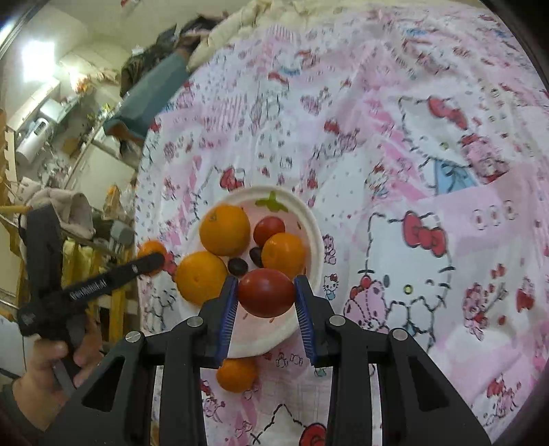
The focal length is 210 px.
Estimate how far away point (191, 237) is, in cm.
28.7
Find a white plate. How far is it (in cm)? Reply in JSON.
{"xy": [314, 237], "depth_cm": 19.2}
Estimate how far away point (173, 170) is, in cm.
38.8
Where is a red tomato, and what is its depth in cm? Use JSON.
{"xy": [266, 292], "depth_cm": 10.6}
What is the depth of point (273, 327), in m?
0.19
